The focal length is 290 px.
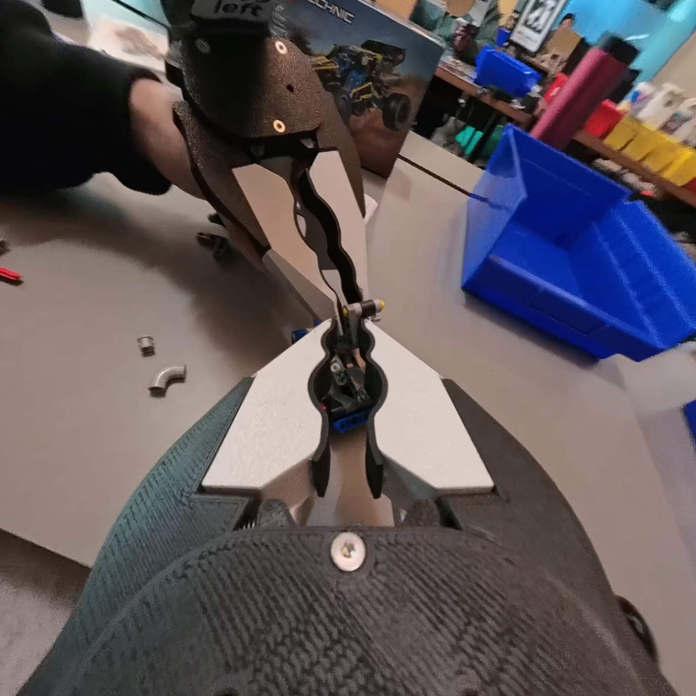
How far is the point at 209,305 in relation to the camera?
0.666 feet

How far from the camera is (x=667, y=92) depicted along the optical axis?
1.406 m

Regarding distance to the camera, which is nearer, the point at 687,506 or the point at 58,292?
the point at 58,292

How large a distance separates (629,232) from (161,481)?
0.561 meters

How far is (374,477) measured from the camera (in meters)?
0.154

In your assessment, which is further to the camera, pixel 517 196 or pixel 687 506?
pixel 687 506

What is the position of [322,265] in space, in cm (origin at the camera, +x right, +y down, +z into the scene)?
(-1.8, -5.8, 20.5)

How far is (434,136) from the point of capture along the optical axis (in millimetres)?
1827

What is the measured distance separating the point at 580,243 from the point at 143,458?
61.4 centimetres

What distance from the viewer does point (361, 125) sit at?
1.228 ft

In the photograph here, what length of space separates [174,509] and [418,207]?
1.420 ft

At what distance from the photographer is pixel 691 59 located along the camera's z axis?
4579mm

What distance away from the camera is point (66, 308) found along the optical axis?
169mm

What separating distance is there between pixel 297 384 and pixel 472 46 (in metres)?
2.214

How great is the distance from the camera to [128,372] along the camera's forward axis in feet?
0.529

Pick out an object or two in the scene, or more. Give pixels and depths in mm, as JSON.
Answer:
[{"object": "open blue bin", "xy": [564, 263], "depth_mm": 457}, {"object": "red pin", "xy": [9, 274], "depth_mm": 164}, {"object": "dark red cylinder", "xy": [580, 90], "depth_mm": 411}, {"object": "black sleeve", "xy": [56, 113], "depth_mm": 170}, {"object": "toy box", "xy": [376, 86], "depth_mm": 345}]

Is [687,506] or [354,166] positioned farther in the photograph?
[687,506]

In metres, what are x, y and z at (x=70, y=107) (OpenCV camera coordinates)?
(-0.161, -0.139, 0.169)
